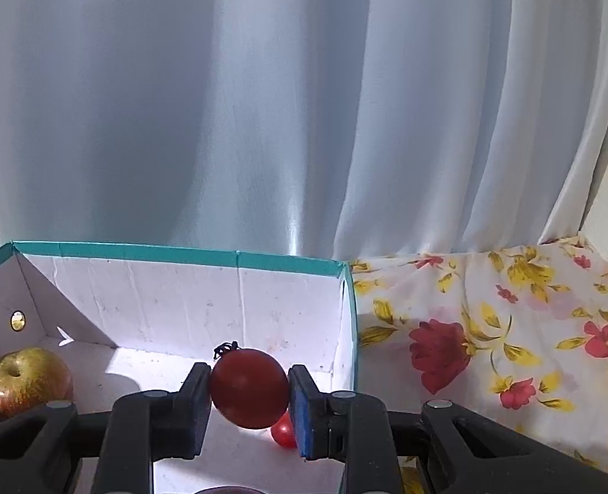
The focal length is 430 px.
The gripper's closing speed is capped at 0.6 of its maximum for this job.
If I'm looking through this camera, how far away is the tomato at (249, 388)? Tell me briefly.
Estimated at 12.5 cm.

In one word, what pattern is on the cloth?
Floral

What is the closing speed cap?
0.6 of maximum

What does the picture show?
A black two-fingered gripper holds a round red tomato over a white box with teal edges, beside a floral cloth and in front of a pale curtain.

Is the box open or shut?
The box is open.

